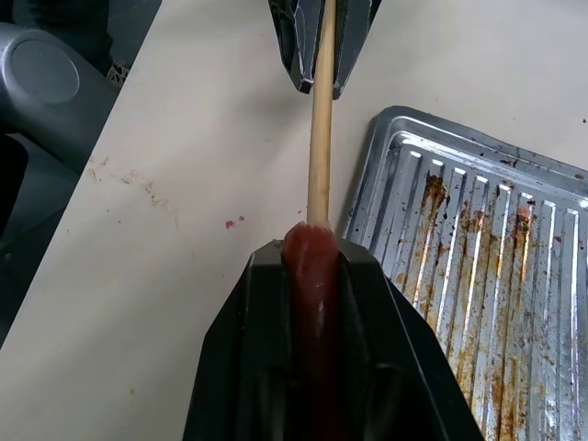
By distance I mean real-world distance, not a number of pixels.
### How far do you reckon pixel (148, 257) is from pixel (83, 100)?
276mm.

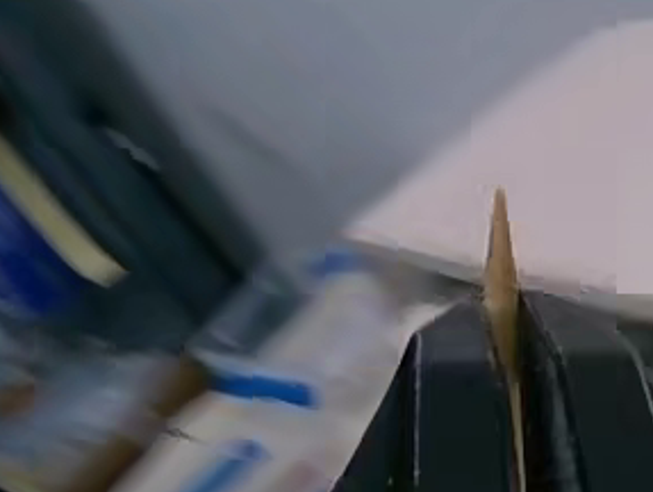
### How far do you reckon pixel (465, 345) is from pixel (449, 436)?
12mm.

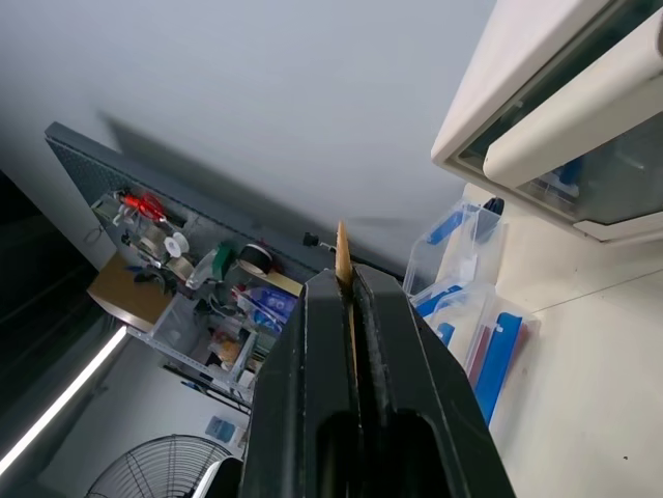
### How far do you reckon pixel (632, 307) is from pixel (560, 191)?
106mm.

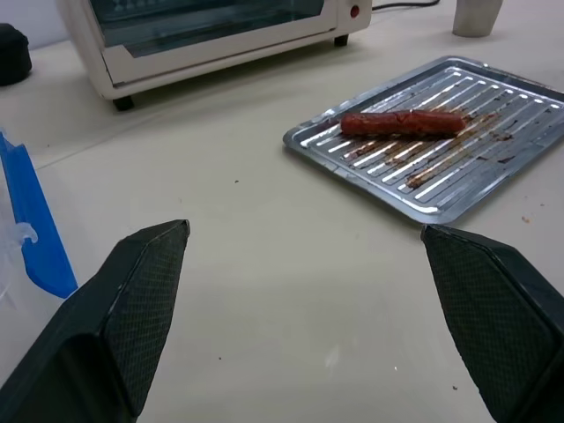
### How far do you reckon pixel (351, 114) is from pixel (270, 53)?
169mm.

